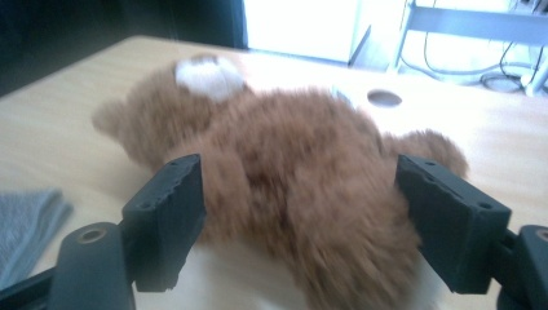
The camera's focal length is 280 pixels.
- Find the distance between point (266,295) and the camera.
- I'd say 21.0 cm.
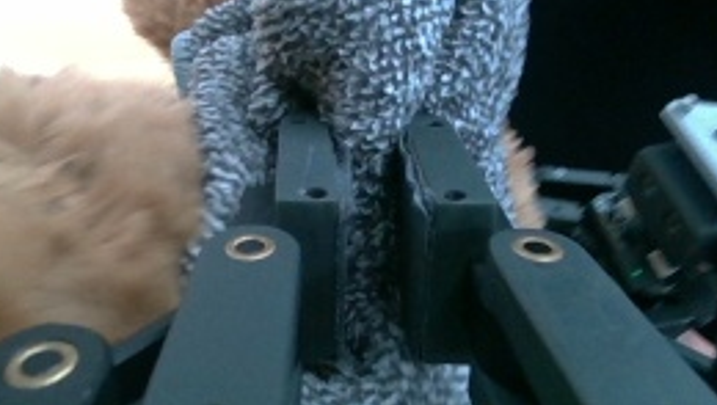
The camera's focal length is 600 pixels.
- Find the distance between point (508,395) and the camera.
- I'd say 7.8 cm.
